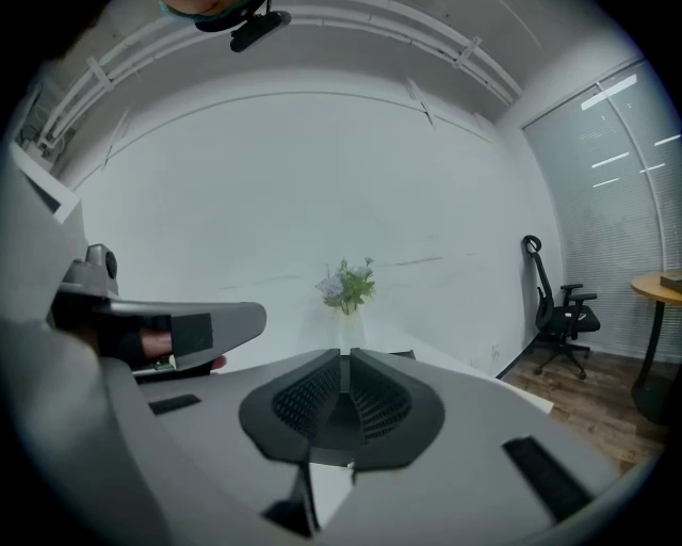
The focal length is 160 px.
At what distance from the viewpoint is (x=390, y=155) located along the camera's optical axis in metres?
0.677

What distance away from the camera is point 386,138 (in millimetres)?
680

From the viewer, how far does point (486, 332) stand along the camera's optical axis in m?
0.788

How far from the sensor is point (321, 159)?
0.602 meters

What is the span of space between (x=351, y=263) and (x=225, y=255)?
0.469 meters

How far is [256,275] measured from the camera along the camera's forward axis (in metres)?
0.532

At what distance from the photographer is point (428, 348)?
1.555 feet

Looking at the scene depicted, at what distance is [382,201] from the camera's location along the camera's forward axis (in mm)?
651

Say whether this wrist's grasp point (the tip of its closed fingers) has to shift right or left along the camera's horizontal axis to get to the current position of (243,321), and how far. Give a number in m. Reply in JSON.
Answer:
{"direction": "left", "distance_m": 0.056}

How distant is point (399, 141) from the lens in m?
0.696

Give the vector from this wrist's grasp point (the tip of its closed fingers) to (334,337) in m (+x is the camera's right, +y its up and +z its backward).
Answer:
(-0.025, -0.199, -0.477)

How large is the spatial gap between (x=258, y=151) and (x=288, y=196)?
264mm

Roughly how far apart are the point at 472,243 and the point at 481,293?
0.300 m

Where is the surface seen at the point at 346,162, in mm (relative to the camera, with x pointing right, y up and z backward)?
(19, 471, -625)

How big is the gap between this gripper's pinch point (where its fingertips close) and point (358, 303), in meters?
0.296

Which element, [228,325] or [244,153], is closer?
[228,325]

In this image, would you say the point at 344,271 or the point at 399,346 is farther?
the point at 399,346

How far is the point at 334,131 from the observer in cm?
62.1

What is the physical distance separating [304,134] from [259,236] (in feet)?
1.659

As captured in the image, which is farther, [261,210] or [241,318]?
[261,210]

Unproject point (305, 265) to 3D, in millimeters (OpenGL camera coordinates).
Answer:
(-134, 22, -571)

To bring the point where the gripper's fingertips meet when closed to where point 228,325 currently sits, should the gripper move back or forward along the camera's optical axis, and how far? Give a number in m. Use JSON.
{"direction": "back", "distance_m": 0.029}

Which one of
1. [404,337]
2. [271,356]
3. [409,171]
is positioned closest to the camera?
[271,356]

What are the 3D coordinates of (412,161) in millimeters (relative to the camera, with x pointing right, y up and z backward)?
(365, 568, -705)

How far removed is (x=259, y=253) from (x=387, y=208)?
0.543 m

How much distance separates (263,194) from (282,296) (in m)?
0.394

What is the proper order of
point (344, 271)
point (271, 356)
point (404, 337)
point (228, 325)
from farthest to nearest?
point (404, 337), point (271, 356), point (344, 271), point (228, 325)
